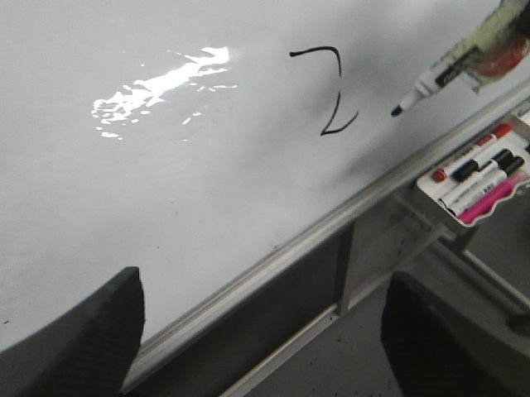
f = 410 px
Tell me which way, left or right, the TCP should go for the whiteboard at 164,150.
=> left
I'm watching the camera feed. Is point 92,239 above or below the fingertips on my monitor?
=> above
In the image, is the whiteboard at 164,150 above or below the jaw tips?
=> above
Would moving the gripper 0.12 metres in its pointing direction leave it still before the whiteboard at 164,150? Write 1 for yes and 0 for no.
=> 1
